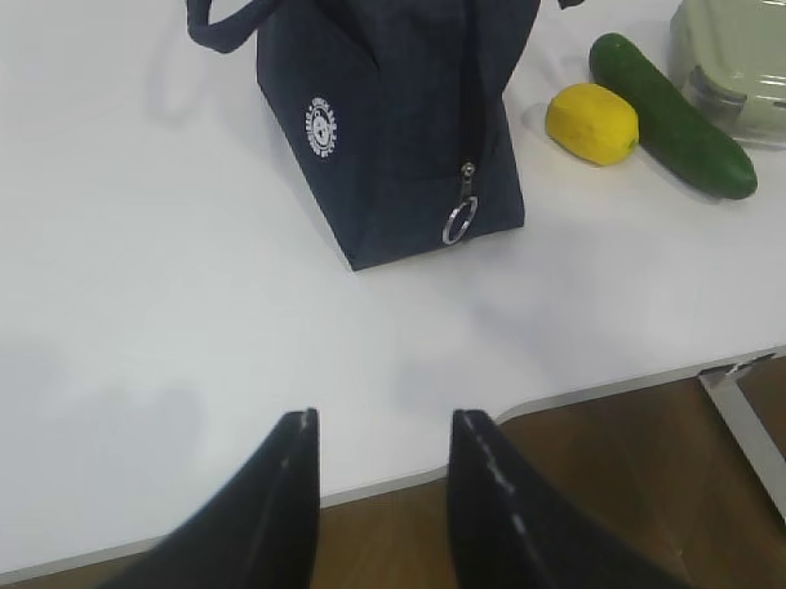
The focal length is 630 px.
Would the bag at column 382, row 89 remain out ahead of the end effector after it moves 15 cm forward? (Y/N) Y.
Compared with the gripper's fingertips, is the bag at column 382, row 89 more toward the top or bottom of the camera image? Top.
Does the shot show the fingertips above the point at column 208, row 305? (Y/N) N.
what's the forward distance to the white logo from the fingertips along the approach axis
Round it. About 27 cm.
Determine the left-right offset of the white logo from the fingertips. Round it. Left: 3 cm.
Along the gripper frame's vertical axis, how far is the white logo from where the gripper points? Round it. Up: 3 cm.
